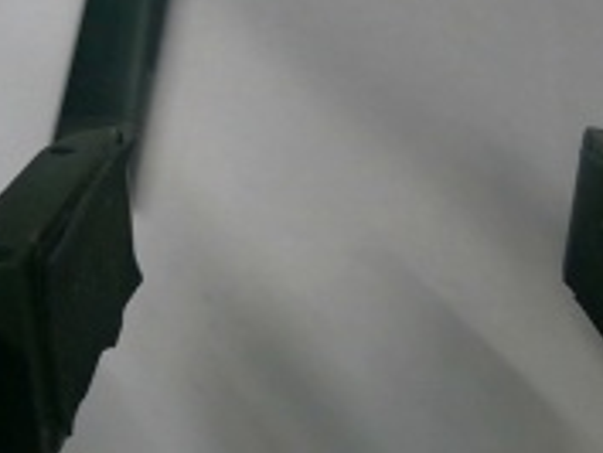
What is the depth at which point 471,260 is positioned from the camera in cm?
13.0

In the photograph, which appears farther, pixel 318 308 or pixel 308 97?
pixel 308 97

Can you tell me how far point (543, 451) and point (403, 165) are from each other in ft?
0.180

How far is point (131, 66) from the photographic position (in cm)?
14.7

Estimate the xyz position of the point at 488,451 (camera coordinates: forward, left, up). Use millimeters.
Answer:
(114, -28, -33)

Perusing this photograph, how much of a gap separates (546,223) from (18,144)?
102 mm

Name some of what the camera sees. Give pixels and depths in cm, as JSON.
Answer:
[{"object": "bar", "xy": [120, 42], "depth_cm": 15.0}]

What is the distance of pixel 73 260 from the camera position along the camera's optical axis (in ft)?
0.251

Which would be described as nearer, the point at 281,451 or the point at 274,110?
the point at 281,451

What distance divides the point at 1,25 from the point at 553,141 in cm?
12.2

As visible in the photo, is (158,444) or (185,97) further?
(185,97)

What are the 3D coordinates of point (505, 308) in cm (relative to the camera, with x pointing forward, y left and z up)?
(12.6, -3.4, -1.3)

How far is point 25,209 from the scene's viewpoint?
76mm

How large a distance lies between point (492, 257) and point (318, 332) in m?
0.033

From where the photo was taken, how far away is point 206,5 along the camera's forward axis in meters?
0.164

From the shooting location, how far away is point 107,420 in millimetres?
119

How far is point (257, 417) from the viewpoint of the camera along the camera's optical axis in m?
0.118

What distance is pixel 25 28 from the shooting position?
0.532 feet
